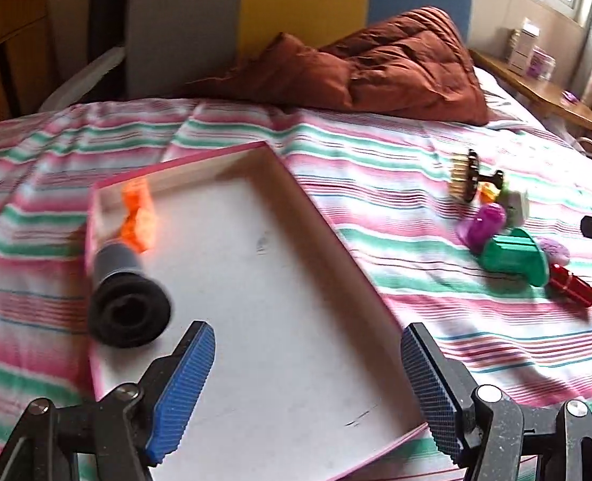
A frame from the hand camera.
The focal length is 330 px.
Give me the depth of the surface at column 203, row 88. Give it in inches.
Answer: 18.3 in
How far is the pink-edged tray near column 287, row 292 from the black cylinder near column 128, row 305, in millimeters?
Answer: 115 mm
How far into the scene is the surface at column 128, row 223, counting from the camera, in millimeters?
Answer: 249 mm
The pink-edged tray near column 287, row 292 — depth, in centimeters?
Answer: 24.3 cm
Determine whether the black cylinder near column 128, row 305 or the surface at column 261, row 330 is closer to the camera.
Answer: The black cylinder near column 128, row 305
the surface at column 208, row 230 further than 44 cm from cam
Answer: No
